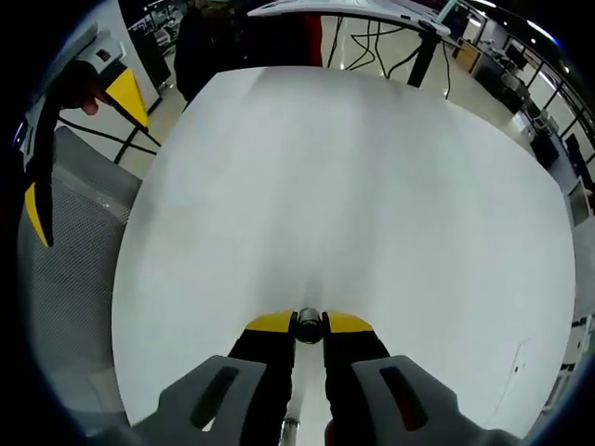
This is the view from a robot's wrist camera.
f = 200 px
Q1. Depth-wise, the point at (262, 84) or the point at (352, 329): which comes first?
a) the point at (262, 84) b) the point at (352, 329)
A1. b

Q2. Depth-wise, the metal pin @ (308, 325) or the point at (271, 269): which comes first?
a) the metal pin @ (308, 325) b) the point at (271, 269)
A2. a

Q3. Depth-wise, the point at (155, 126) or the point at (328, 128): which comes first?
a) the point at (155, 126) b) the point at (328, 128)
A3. b

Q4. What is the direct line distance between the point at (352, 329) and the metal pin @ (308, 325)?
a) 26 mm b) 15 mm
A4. a

